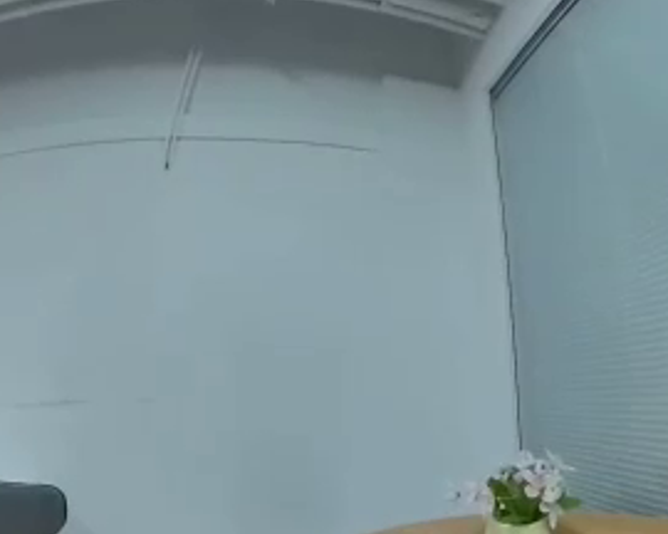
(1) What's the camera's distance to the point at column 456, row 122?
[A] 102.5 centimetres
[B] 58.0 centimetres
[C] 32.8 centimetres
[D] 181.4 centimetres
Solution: D
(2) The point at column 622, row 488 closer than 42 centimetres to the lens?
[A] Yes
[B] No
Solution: B
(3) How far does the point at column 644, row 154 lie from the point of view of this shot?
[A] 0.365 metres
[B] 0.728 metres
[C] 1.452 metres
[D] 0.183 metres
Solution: B
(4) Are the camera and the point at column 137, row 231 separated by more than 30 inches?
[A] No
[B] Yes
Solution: B
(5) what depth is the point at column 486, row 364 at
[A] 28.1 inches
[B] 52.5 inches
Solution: B
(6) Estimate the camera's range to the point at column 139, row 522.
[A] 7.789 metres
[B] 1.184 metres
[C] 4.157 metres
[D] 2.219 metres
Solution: B
